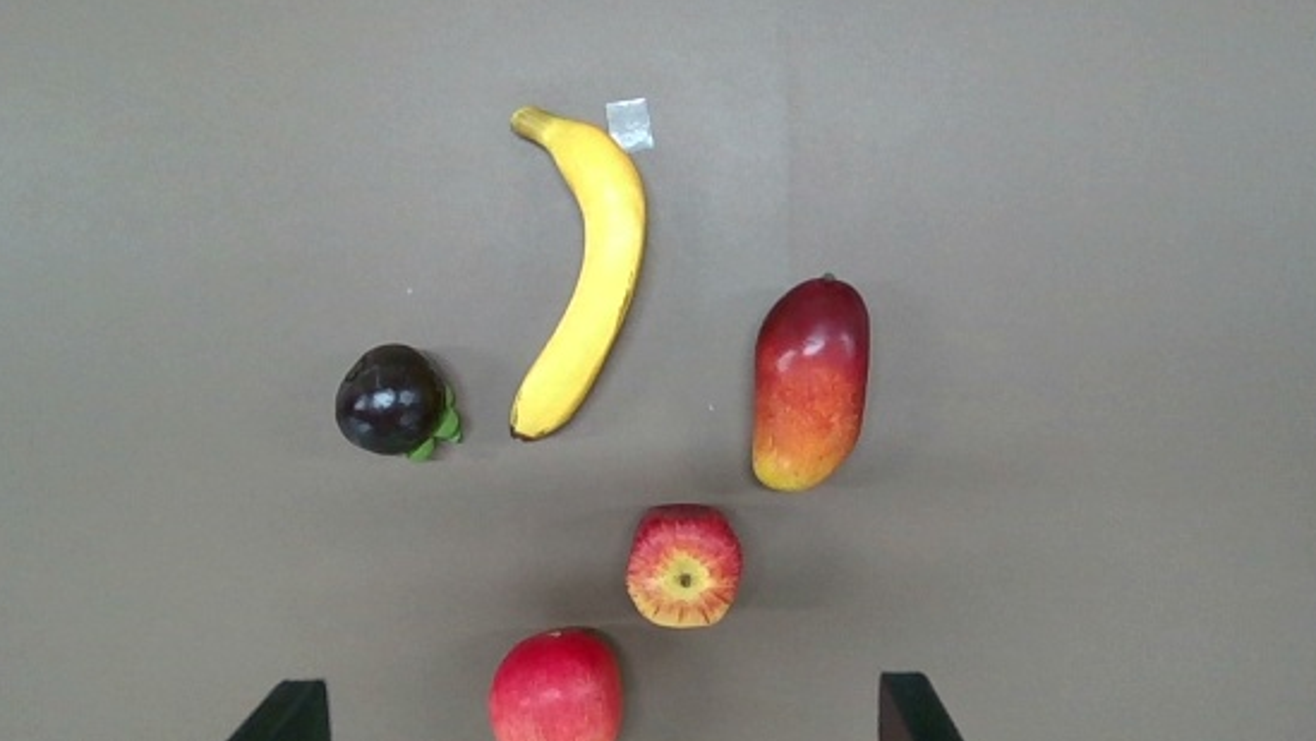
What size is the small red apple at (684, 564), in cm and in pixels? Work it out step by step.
True size ≈ 6.5 cm
Opposite edges: (684, 504), (684, 627)
Apparent size = 627 - 504 = 123 px
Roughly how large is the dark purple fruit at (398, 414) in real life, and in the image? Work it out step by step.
True size ≈ 6.9 cm
Opposite edges: (365, 353), (422, 459)
Apparent size = √((422 - 365)² + (459 - 353)²) = 120 px
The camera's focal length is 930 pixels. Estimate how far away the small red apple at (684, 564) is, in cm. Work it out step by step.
Depth = focal length × true size / apparent size = 930 × 6.5 / 123 = 49.1 cm
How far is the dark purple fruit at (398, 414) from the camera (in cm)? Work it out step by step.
Depth = focal length × true size / apparent size = 930 × 6.9 / 120 = 53.5 cm
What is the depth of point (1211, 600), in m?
0.557
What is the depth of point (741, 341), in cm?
55.2
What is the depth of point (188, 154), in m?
0.549
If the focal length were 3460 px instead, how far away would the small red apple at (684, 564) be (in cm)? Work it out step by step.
Depth = focal length × true size / apparent size = 3460 × 6.5 / 123 = 182.8 cm
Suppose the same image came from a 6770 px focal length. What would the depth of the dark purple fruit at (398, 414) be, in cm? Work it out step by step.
Depth = focal length × true size / apparent size = 6770 × 6.9 / 120 = 389.3 cm
